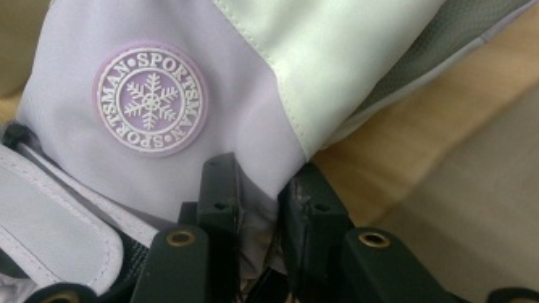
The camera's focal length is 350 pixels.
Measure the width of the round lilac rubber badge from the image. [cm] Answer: 2.9 cm
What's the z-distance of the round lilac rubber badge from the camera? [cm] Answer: 9.3 cm
